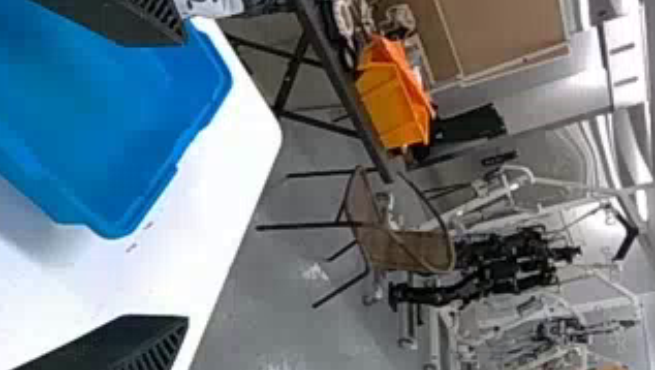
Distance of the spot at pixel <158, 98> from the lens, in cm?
58.2
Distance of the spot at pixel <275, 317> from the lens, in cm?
212.0
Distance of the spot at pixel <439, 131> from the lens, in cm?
503.5
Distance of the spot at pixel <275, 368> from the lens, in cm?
202.0
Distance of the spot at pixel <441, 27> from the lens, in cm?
343.7
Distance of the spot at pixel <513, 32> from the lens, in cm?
337.0
